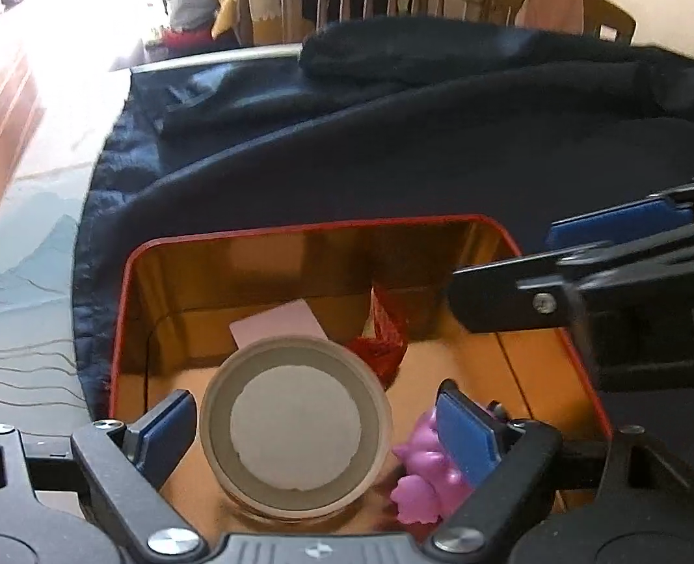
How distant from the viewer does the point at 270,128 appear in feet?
1.27

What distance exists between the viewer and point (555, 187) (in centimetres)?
37.1

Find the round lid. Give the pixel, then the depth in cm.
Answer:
(297, 427), 19.0 cm

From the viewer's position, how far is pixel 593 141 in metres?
0.43

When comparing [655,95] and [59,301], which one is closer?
[59,301]

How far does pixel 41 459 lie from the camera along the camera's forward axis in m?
0.08

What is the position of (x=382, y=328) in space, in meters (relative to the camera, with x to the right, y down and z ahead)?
(0.017, 0.022, 0.234)

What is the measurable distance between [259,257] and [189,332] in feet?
0.18

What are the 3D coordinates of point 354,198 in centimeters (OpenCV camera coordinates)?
(0.6, -5.7, 32.9)

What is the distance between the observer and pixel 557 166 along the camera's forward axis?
0.39 metres

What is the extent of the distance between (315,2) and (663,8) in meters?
0.90

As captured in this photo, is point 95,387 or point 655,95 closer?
point 95,387

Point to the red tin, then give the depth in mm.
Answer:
(317, 229), 226 mm

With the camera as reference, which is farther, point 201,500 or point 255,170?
point 255,170

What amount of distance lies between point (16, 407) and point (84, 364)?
4.7cm

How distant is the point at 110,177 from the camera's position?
33.3 cm

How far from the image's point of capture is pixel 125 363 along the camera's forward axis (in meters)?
0.18

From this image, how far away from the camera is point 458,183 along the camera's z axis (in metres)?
0.35

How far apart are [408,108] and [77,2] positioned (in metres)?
3.90

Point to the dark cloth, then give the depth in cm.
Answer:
(453, 161), 36.5 cm
